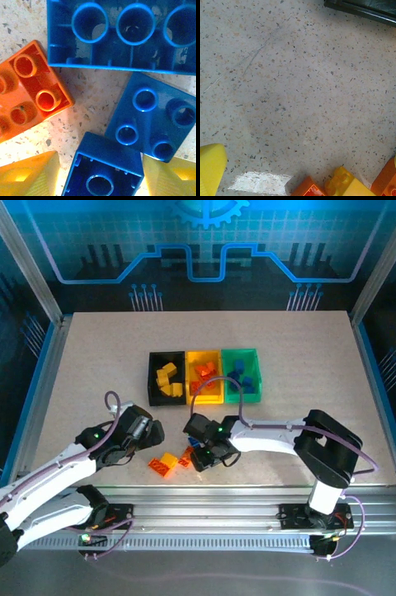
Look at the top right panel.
For pointing at the orange lego @ <389, 184>, the required shift in the wrist image is down.
Measured sideways from the fingers, the position of the yellow lego @ <342, 183> is 1.2 inches right.
The TCP, moving up or down in the tool frame to center on the yellow lego @ <342, 183>, needs to go 3.2 inches down.
The lateral move that lines the hand up with the orange lego @ <389, 184> is 3.3 inches right.
